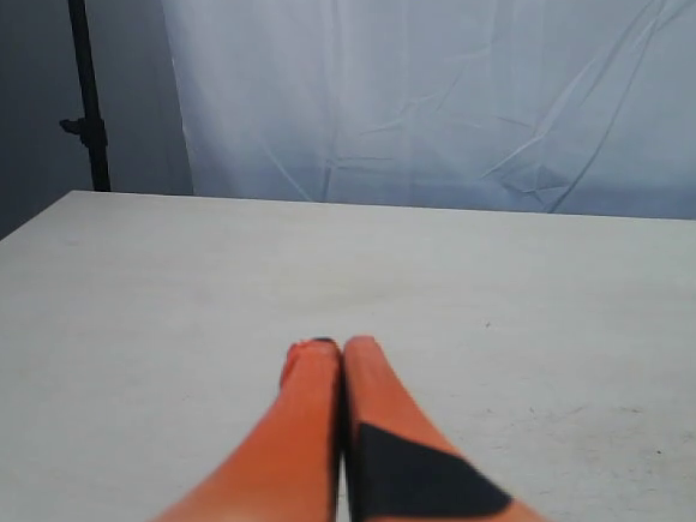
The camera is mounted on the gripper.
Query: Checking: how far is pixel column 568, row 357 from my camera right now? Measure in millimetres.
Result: 453 mm
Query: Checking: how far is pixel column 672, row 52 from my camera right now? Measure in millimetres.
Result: 643 mm
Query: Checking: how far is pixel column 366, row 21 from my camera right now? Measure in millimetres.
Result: 660 mm
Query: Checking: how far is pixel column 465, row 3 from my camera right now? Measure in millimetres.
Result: 640 mm
